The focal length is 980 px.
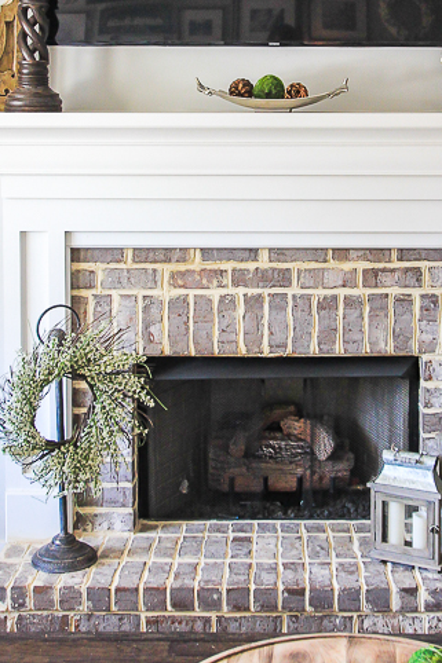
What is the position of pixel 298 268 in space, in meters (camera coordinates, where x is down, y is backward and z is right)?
(-0.19, -3.01, 0.24)

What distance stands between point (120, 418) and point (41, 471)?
0.86 ft

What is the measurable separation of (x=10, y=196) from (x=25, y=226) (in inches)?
4.0

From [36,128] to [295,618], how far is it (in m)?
1.59

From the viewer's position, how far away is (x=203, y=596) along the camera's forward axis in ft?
9.45

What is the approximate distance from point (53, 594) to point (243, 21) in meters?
1.76

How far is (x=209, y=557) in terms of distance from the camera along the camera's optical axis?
9.88 ft

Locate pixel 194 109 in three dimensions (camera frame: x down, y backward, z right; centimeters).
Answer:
(-70, -304, -8)

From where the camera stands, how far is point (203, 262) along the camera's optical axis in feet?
9.94

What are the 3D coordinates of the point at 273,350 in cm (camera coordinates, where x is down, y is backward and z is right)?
(5, -306, 16)

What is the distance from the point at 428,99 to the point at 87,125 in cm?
106

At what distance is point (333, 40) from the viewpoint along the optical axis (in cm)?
290

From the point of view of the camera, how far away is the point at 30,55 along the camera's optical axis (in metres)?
2.88

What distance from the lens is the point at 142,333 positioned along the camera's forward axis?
308 centimetres

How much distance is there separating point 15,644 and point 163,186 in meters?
1.35

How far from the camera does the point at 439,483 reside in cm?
287

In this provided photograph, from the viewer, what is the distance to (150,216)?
299 cm

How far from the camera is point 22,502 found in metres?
3.18
